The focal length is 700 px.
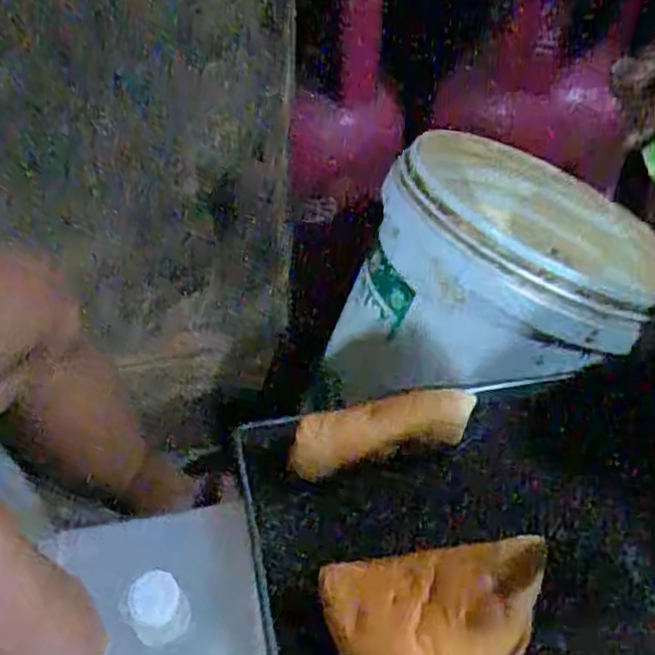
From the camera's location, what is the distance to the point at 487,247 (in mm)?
624

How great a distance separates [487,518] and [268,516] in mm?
166

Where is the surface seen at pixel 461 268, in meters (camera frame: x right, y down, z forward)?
(0.122, -0.054, 0.640)

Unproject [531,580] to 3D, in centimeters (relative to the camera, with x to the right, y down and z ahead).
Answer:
(12.0, 14.8, 41.1)

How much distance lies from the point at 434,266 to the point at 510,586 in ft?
1.085

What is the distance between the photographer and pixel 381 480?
0.537 metres

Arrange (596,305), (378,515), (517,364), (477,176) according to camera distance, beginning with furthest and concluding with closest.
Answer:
1. (477,176)
2. (517,364)
3. (596,305)
4. (378,515)

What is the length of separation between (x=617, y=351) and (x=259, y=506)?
340mm

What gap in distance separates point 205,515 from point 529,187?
625 mm

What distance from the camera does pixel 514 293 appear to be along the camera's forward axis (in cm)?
62.5

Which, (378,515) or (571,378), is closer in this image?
(378,515)

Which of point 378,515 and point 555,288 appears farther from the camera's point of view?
point 555,288

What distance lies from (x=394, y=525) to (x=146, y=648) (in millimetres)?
193

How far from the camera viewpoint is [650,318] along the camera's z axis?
602 mm

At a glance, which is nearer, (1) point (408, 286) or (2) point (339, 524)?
(2) point (339, 524)

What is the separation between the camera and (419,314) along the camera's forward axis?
720mm

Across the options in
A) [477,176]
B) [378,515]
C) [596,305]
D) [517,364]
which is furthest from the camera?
[477,176]

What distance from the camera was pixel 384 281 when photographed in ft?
2.380

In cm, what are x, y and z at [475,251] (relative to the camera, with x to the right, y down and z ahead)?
(13.3, -6.8, 63.0)

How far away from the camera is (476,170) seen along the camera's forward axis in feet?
3.036

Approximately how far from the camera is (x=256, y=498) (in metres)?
0.553

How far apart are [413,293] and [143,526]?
1.111ft

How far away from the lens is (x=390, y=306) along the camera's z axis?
739 millimetres
